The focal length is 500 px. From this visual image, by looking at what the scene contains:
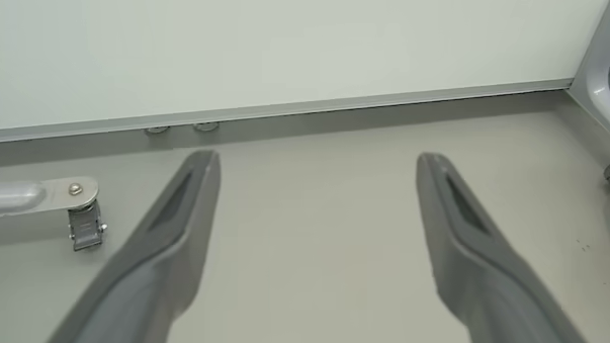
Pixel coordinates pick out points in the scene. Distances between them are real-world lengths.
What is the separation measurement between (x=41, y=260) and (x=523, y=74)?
2.285 feet

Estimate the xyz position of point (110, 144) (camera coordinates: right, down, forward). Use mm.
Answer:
(-278, -40, 712)

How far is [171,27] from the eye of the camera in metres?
0.560

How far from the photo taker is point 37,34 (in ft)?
1.741

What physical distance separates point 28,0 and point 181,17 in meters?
0.158

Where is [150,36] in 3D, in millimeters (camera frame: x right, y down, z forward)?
(-178, -156, 563)

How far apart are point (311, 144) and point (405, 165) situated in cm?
14.0

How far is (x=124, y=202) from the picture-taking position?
2.104ft

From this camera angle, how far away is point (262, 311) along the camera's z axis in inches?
21.52

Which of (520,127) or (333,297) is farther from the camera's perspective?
(520,127)

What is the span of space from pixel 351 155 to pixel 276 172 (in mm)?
114

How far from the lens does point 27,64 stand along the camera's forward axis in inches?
21.73

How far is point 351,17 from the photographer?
60.4 centimetres

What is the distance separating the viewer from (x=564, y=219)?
26.05 inches

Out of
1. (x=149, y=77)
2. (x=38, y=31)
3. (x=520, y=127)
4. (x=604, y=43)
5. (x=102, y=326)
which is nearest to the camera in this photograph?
(x=102, y=326)

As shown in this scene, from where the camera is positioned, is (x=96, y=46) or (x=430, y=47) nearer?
(x=96, y=46)

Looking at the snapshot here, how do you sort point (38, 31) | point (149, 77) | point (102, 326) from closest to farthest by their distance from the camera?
point (102, 326) < point (38, 31) < point (149, 77)

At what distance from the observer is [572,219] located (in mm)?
663

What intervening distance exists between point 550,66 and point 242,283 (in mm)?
553

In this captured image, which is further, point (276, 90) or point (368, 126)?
point (368, 126)

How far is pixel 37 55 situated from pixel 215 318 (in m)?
0.354

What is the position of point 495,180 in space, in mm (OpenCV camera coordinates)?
(270, 12, 703)

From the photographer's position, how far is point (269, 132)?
2.461 ft
